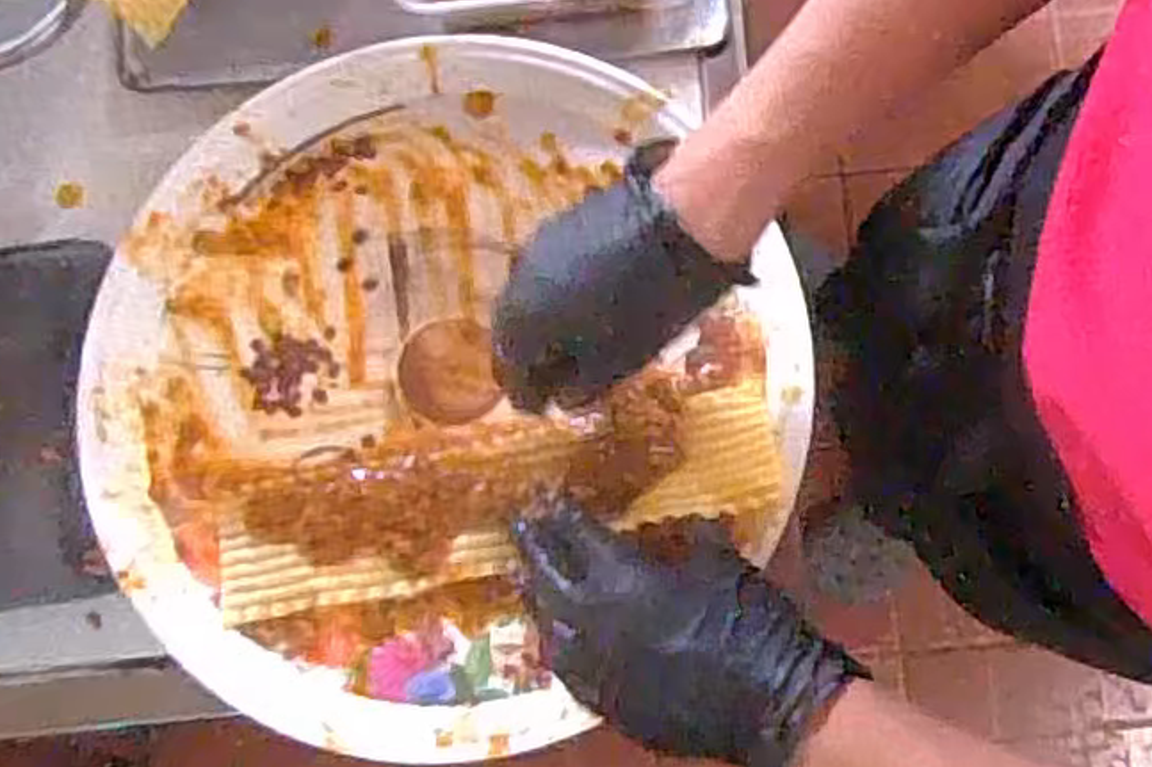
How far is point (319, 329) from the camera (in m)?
0.546
